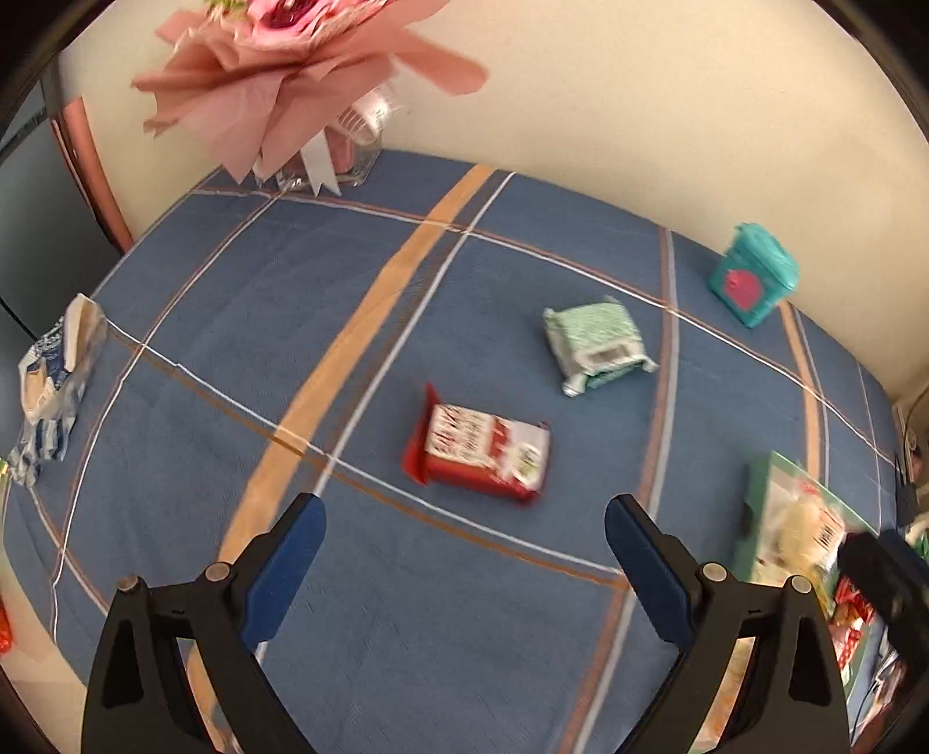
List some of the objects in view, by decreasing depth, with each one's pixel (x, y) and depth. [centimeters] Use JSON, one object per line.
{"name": "light green snack packet", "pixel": [593, 345], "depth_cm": 22.5}
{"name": "red snack packet", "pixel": [478, 451], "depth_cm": 18.8}

